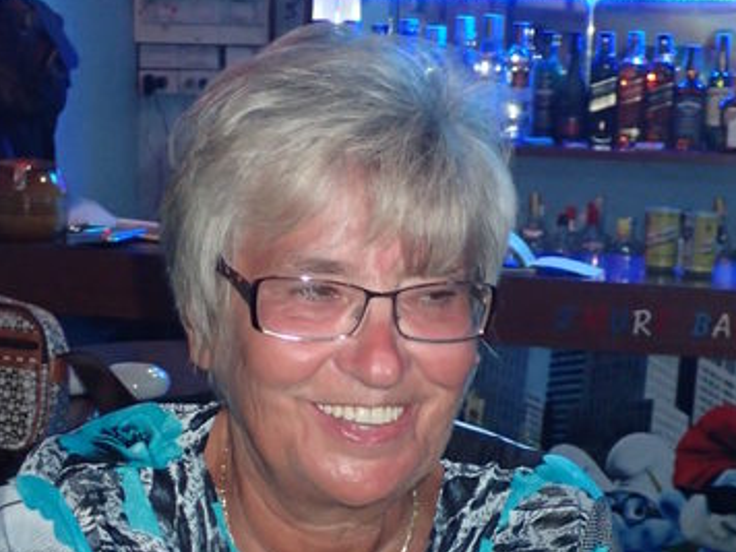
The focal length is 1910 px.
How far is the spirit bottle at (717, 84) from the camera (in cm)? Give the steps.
Opposite edges: (723, 31), (711, 150)
Real size ≈ 33.1 cm
Size in the image = √((723 - 711)² + (150 - 31)²) = 120 px
Distance = focal length · real size / size in the image = 1910 · 33.1 / 120 = 526.8 cm
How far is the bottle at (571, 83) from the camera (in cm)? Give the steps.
Opposite edges: (573, 33), (567, 146)
Real size ≈ 30.0 cm
Size in the image = √((573 - 567)² + (146 - 33)²) = 113 px
Distance = focal length · real size / size in the image = 1910 · 30.0 / 113 = 507.1 cm
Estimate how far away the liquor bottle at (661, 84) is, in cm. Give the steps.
Opposite edges: (664, 34), (657, 150)
Real size ≈ 32.2 cm
Size in the image = √((664 - 657)² + (150 - 34)²) = 116 px
Distance = focal length · real size / size in the image = 1910 · 32.2 / 116 = 530.2 cm
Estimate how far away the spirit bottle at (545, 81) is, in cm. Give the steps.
Opposite edges: (555, 32), (540, 143)
Real size ≈ 30.1 cm
Size in the image = √((555 - 540)² + (143 - 32)²) = 112 px
Distance = focal length · real size / size in the image = 1910 · 30.1 / 112 = 513.3 cm
